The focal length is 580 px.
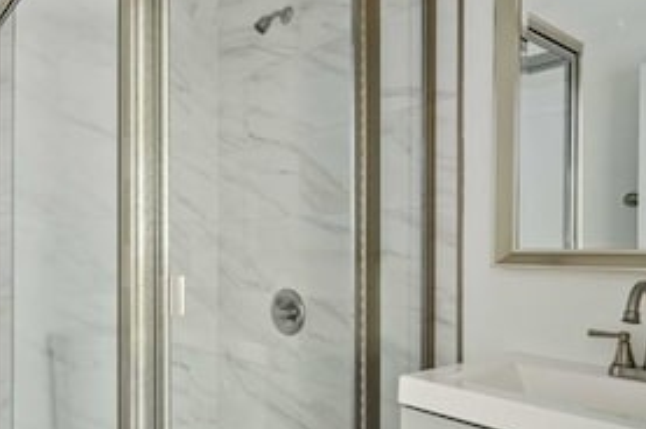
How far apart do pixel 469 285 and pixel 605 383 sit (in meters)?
0.44

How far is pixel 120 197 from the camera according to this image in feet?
3.65

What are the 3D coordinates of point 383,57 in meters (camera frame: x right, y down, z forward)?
(0.14, -0.43, 1.76)

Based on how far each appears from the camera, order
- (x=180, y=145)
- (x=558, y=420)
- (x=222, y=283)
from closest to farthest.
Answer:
(x=558, y=420), (x=180, y=145), (x=222, y=283)

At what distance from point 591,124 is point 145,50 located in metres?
1.10

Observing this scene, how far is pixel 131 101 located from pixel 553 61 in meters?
1.10

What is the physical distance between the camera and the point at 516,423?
1.10m

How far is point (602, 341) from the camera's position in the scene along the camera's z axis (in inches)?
60.3

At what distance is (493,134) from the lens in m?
1.74

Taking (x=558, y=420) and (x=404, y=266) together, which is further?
(x=404, y=266)

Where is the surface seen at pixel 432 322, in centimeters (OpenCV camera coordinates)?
(30, 33, 181)

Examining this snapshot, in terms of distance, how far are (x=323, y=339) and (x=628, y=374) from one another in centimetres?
70

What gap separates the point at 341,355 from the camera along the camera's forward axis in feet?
5.33

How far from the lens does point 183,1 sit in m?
1.26

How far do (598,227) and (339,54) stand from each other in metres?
0.78

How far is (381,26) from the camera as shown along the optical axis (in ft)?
5.70

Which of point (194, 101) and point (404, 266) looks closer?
point (194, 101)

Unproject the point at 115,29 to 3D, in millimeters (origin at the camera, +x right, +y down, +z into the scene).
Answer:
(-437, -381, 1172)

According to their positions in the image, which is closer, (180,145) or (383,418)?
(180,145)

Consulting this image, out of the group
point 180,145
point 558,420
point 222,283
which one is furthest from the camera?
point 222,283

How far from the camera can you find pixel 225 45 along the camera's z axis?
5.35 feet

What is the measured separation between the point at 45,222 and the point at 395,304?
1.04 meters

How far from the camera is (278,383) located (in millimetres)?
1699
